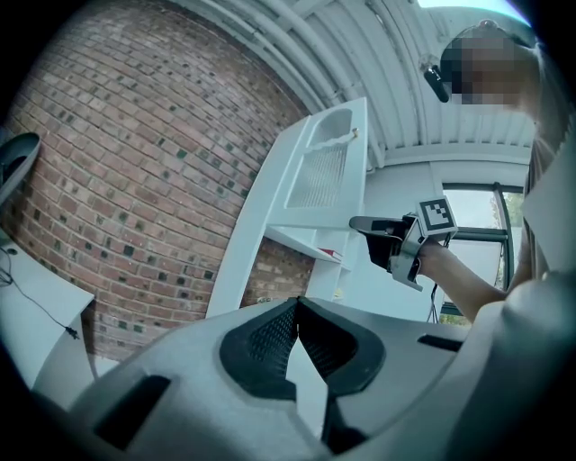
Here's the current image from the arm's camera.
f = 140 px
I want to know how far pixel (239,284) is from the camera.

16.5 inches

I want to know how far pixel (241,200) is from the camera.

27.6 inches

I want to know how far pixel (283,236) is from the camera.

23.1 inches

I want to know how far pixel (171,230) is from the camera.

18.6 inches

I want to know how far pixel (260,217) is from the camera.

19.2 inches

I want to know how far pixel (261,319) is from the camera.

2.8 inches

